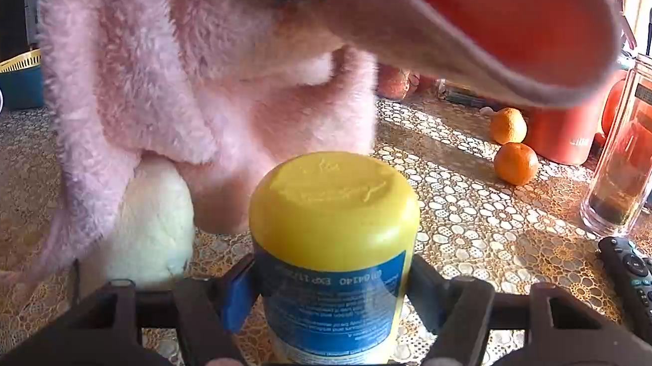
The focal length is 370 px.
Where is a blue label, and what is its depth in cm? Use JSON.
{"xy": [322, 313], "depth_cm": 10.4}
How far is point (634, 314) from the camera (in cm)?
19.7
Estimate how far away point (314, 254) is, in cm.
9.4
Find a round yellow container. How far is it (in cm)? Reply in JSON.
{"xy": [333, 221], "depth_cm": 9.3}
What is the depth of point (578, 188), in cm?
37.5
